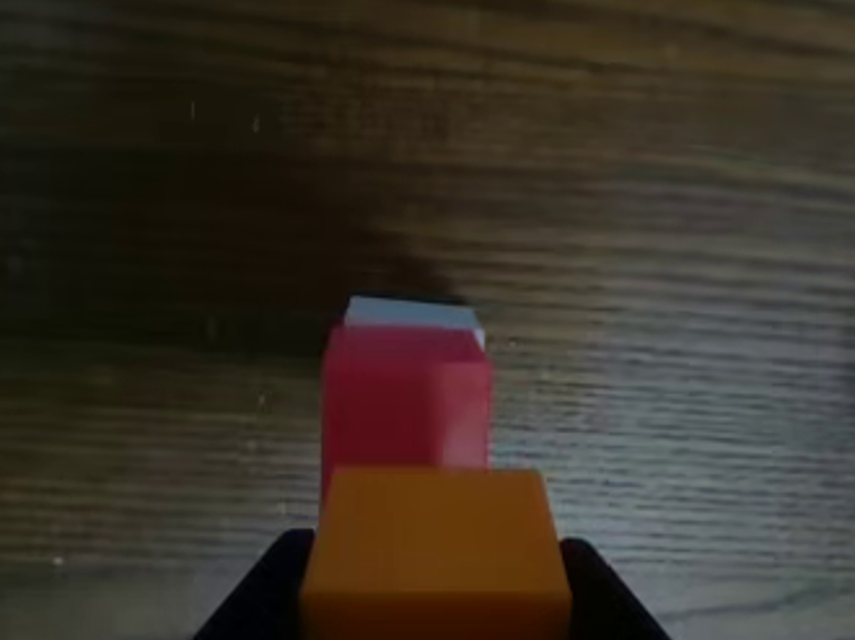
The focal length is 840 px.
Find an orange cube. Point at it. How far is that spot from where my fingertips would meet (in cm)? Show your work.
Where the fingertips would meet: pixel (426, 590), depth ≈ 9.6 cm
Orange cube: pixel (433, 599), depth ≈ 7.8 cm
Forward = object depth - fingertip depth = 7.8 - 9.6 = -1.8 cm
Right of the fingertips ≈ 0.1 cm
Down from the fingertips ≈ -0.6 cm
Total distance = √(forward² + right² + down²) = √((-1.8)² + 0.1² + (-0.6)²) = 1.9 cm
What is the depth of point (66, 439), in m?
0.177
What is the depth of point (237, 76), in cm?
17.1
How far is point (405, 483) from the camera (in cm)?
9.3
